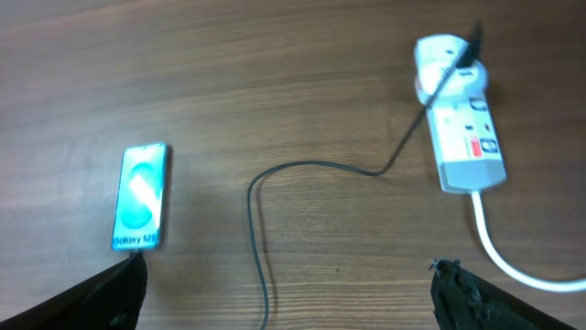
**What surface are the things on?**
They are on a brown wooden surface.

**Estimate the camera's range to the white socket at [462, 124]. Answer in centimetres. Round it. Return JSON.**
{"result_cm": 35}

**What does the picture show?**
It shows a white power socket with a black lead and a white lead, and a small pale blue rectangular object, on a wooden surface in front of a gripper.

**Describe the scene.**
A white power socket with a thick white lead sits at the right of a brown wooden surface, and a thin black lead runs from it across the middle. A small, pale blue rectangular object lies on the left. Two dark gripper fingers show at the bottom edge.

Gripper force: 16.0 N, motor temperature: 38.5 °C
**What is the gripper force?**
The gripper force is 16.0 N.

